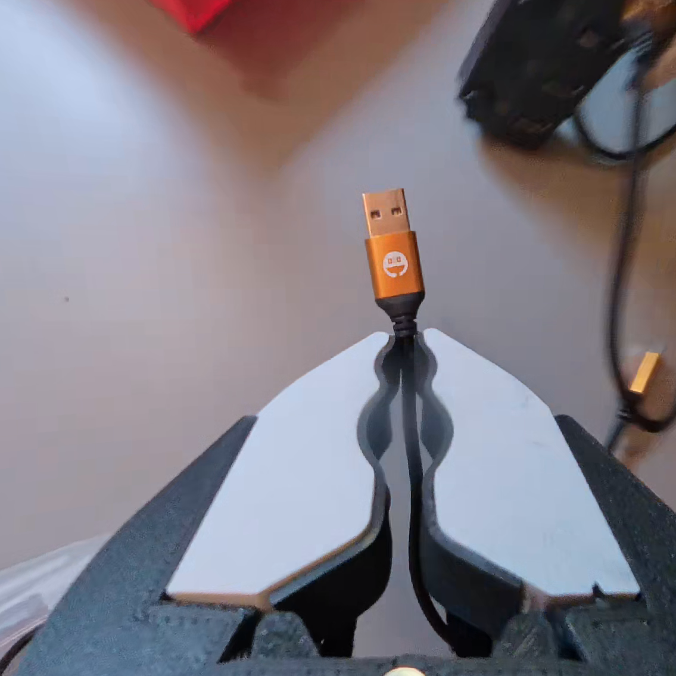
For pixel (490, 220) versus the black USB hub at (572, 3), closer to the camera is the black USB hub at (572, 3).
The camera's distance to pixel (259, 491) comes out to 8.0 centimetres.
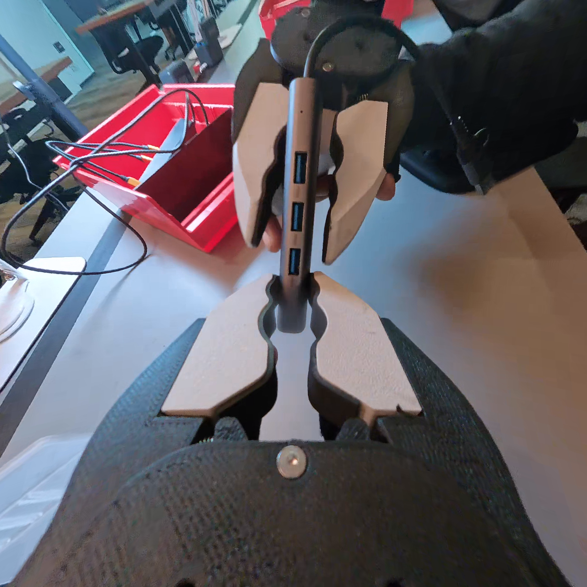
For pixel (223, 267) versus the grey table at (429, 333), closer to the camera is the grey table at (429, 333).
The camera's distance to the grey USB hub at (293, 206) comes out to 10.9 centimetres.
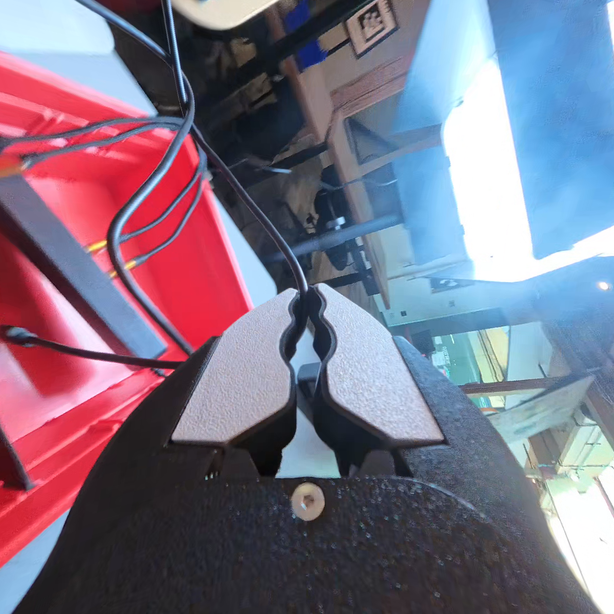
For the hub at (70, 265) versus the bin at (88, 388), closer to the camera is the hub.
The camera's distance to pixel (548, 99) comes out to 15.7 centimetres.
